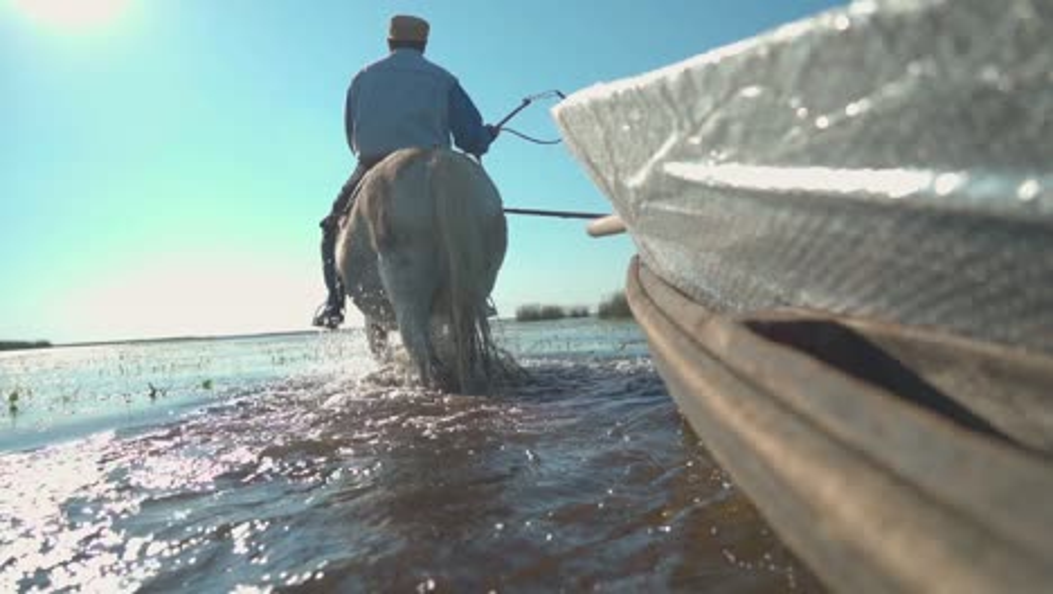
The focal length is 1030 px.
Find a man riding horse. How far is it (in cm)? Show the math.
Pixel: (397, 124)
Edges: (313, 322), (428, 25)
Apparent span = √((428 − 313)² + (322 − 25)²) = 318 px
Physical span ≈ 154.8 cm
Distance = focal length × physical span / apparent span = 1030 × 154.8 / 318 = 501.4 cm
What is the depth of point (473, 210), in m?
4.263
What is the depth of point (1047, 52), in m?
1.574
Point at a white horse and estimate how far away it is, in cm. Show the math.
Pixel: (428, 262)
Edges: (410, 149), (448, 388)
Apparent span = √((448 − 410)² + (388 − 149)²) = 242 px
Physical span ≈ 101.3 cm
Distance = focal length × physical span / apparent span = 1030 × 101.3 / 242 = 431.2 cm
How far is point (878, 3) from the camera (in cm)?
166.1
